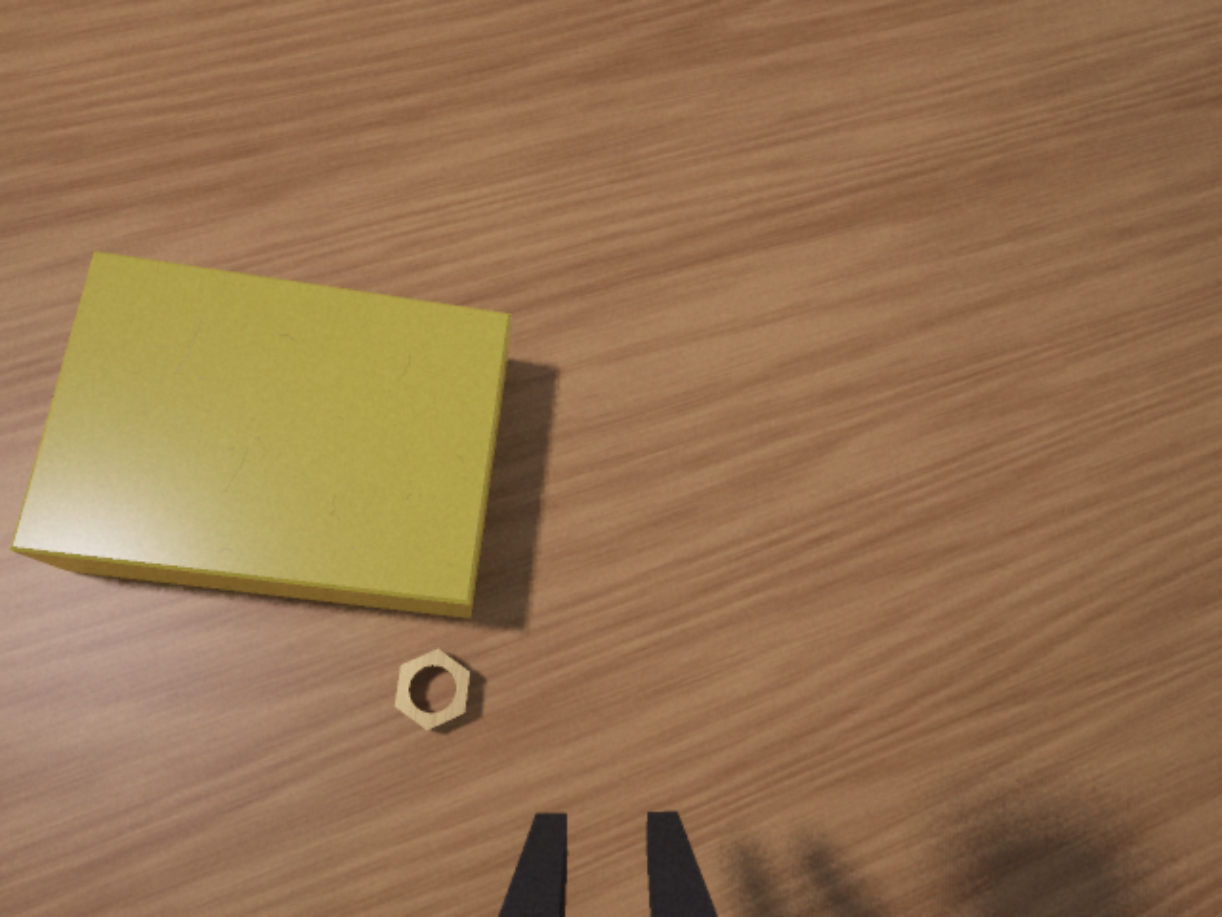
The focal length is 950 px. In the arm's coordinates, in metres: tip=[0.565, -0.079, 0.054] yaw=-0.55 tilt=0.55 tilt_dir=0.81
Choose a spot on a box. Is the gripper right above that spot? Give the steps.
Box: at (270, 438)
Going straight down, the gripper lands at: (549, 782)
Gap right in the picture ≈ -0.064 m
Gap up in the picture ≈ 0.074 m
Picture right, in the arm's axes = (cos(yaw), sin(yaw)) = (cos(-0.55), sin(-0.55)) = (0.853, -0.523)
Picture up, in the arm's axes = (-sin(yaw), cos(yaw)) = (0.523, 0.853)
Move = gap right × picture right + gap up × picture up = -0.064 × (0.853, -0.523) + 0.074 × (0.523, 0.853) = (-0.016, 0.097) m
New position = tip + move = (0.565, -0.079) + (-0.016, 0.097) = (0.549, 0.018) m
Length of the move = √((-0.016)² + 0.097²) = 0.098 m
Lined up (within 0.02 m)? 0.098 ≥ 0.02, so no
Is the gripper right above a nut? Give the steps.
Nut: at (409, 677)
Going straight down, the gripper lands at: (549, 782)
Gap right in the picture ≈ -0.033 m
Gap up in the picture ≈ 0.025 m
Picture right, in the arm's axes = (cos(yaw), sin(yaw)) = (cos(-0.55), sin(-0.55)) = (0.853, -0.523)
Picture up, in the arm's axes = (-sin(yaw), cos(yaw)) = (0.523, 0.853)
Move = gap right × picture right + gap up × picture up = -0.033 × (0.853, -0.523) + 0.025 × (0.523, 0.853) = (-0.015, 0.039) m
New position = tip + move = (0.565, -0.079) + (-0.015, 0.039) = (0.550, -0.040) m
Length of the move = √((-0.015)² + 0.039²) = 0.042 m
Lined up (within 0.02 m)? 0.042 ≥ 0.02, so no
